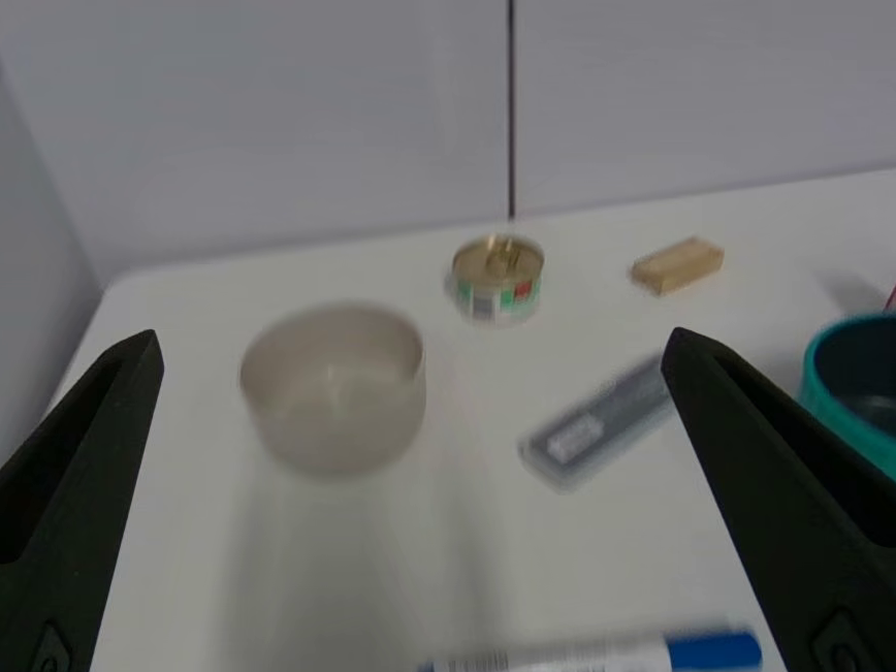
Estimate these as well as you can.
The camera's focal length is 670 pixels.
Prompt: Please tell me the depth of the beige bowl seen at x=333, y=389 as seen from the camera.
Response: 44.6 cm.

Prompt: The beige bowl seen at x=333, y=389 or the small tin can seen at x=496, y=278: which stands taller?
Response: The beige bowl.

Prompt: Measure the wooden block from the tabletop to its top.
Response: 1.6 cm.

